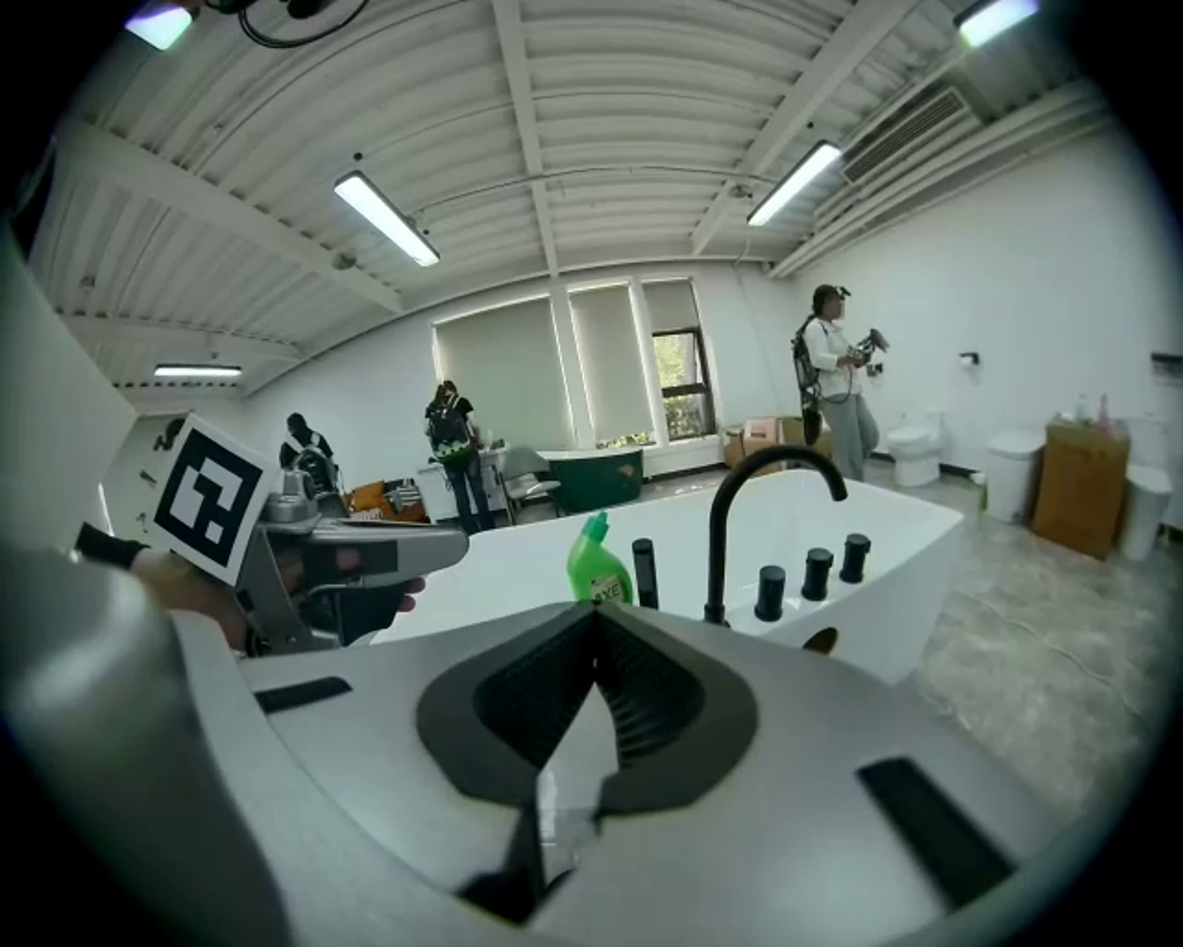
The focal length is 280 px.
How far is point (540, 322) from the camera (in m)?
3.069
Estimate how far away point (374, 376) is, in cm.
291.3
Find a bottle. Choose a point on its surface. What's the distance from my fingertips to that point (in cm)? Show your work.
Where the fingertips would meet: at (579, 598), depth ≈ 10.7 cm
Bottle: at (594, 563), depth ≈ 33.0 cm
Forward = object depth - fingertip depth = 33.0 - 10.7 = 22.3 cm
Right of the fingertips ≈ 0.4 cm
Down from the fingertips ≈ 6.5 cm
Distance = √(forward² + right² + down²) = √(22.3² + 0.4² + 6.5²) = 23.2 cm
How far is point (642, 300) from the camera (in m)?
3.057
